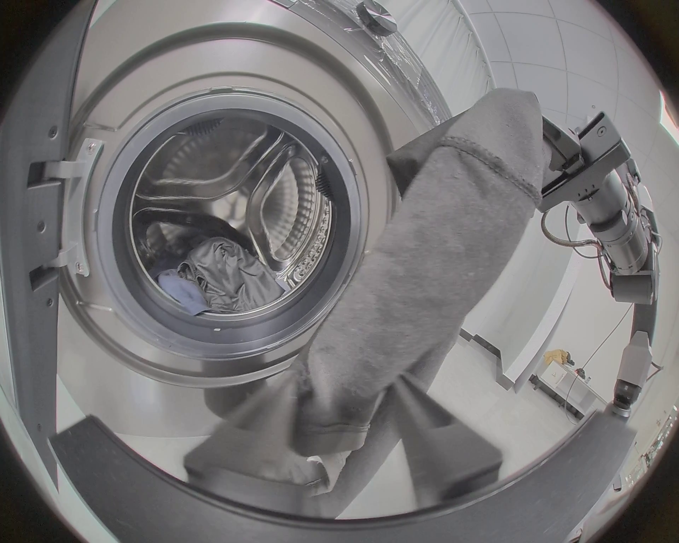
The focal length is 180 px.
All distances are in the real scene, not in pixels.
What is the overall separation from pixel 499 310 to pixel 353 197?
2642mm

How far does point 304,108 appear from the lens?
148mm

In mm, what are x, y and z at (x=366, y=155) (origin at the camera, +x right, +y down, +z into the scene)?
(35, -152, 218)

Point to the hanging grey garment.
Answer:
[424, 268]

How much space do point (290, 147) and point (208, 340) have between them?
0.46 m

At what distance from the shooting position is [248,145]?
352 mm

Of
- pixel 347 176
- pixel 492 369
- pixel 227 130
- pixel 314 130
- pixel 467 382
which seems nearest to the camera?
pixel 314 130

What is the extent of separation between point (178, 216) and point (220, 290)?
21.5 cm

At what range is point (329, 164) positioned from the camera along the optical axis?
0.668 feet

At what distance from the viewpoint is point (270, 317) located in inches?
12.17

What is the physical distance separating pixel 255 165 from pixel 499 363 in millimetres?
2762

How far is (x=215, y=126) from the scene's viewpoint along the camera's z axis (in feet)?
0.49

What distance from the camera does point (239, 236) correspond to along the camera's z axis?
17.00 inches

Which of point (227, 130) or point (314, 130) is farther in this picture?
point (227, 130)

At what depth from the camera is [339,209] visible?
0.26m

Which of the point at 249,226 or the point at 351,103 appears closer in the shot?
the point at 351,103

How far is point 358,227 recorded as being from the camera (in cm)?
25.9

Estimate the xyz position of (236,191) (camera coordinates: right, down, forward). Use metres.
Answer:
(-0.242, -0.185, 0.374)
